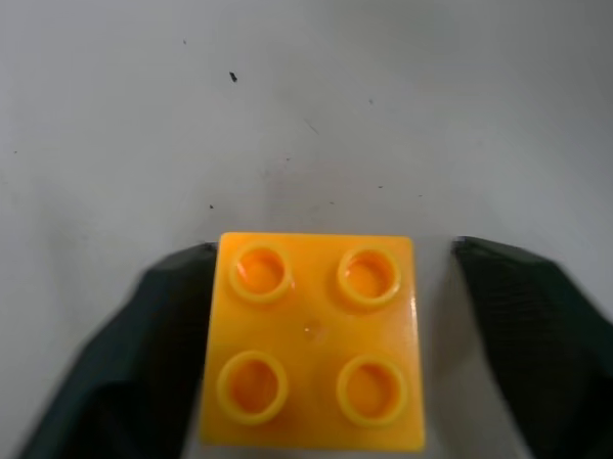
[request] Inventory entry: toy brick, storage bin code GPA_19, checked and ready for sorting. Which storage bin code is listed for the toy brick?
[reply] GPA_19
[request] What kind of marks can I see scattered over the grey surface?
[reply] Small dark specks
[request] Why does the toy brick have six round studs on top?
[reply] It has four studs, not six.
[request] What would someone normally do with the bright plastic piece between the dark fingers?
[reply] It is a toy building brick, used for snapping together with others to build things.
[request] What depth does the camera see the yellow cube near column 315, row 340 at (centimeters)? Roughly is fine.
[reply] Somewhere near 7 centimeters.
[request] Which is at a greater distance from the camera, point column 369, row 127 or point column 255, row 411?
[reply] Point column 369, row 127 is farther.
